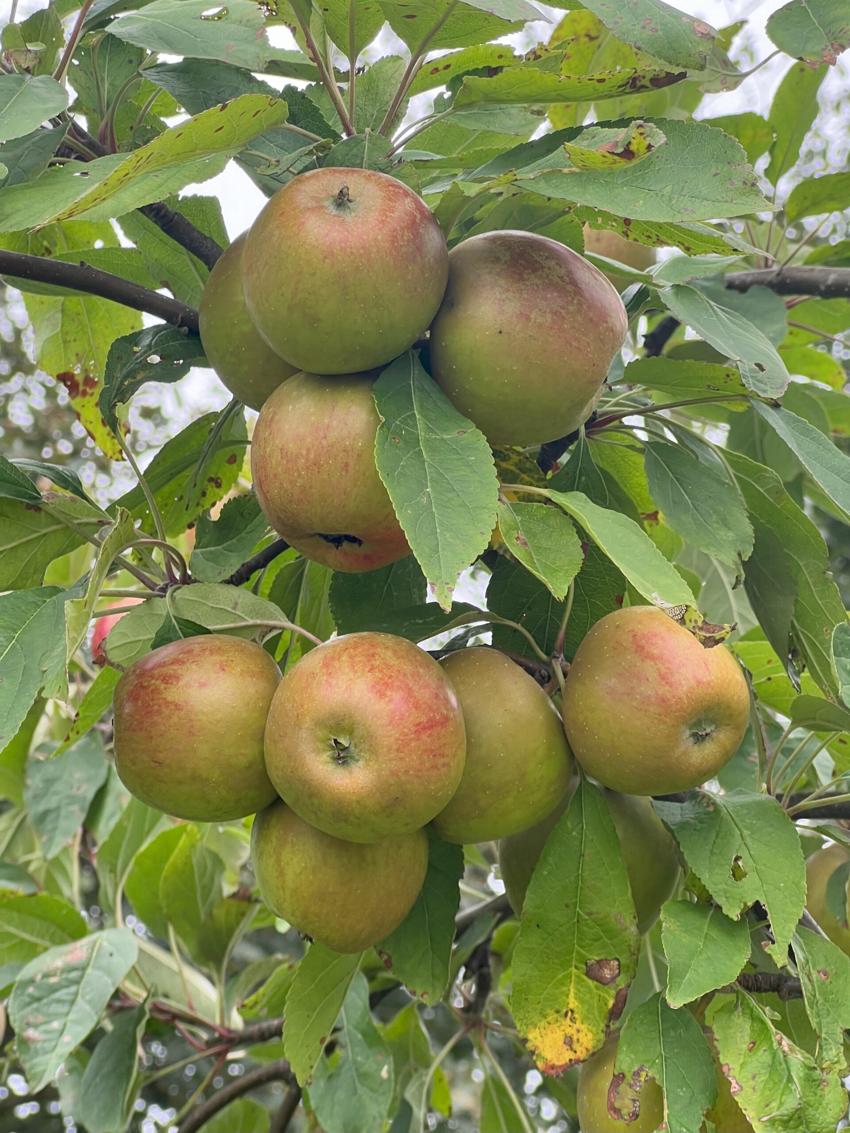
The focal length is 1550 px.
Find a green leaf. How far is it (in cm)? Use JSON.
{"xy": [575, 937], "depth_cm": 55.0}
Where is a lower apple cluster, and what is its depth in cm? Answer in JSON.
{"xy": [423, 756], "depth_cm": 48.8}
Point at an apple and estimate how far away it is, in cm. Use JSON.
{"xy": [524, 336], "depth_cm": 51.7}
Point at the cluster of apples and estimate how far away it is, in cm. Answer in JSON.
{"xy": [364, 318], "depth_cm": 50.7}
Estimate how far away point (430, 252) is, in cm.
51.7
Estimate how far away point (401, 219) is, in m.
0.509
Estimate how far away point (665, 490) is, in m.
0.615
